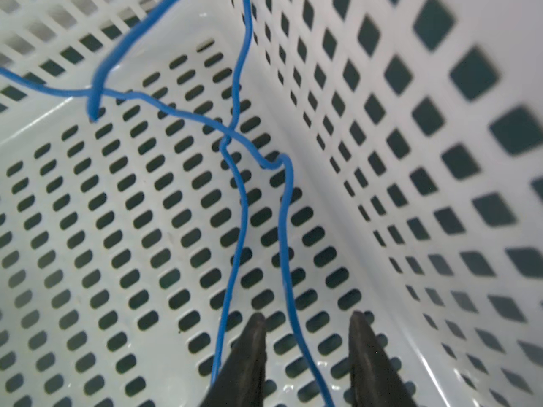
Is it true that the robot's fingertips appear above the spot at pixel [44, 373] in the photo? Yes
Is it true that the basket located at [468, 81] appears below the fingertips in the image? No
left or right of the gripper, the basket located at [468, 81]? Right
